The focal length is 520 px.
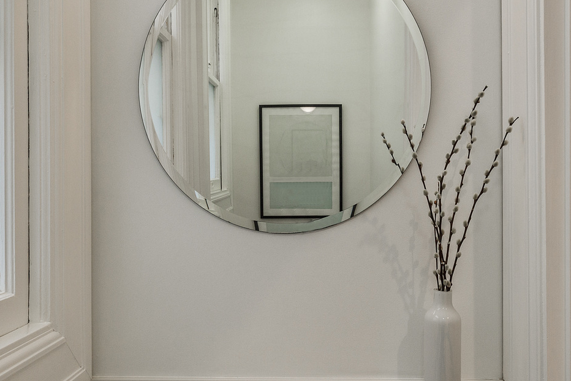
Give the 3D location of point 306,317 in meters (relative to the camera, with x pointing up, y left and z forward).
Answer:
(-0.30, -0.05, 1.22)

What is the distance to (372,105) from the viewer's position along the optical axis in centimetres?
123

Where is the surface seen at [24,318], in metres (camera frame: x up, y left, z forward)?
(-0.25, 0.51, 1.03)

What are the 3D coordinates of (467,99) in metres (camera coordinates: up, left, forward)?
(0.21, -0.42, 1.21)

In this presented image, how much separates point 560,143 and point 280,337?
2.40 feet

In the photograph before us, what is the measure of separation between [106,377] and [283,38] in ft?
2.94

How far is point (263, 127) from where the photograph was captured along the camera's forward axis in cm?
124

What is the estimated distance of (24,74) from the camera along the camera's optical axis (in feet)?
3.45

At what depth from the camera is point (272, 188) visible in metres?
1.24

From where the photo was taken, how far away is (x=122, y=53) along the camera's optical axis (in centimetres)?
125

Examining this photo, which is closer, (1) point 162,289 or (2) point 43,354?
(2) point 43,354

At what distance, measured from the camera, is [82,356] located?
3.84ft

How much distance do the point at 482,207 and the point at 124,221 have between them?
840mm

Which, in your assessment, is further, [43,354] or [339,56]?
[339,56]

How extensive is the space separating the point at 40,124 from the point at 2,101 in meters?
0.08

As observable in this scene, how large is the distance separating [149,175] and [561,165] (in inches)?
35.1

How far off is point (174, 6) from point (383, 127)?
56 centimetres

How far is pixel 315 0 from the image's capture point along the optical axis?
123 centimetres

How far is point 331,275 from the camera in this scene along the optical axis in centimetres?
122

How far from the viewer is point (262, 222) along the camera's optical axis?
123 cm
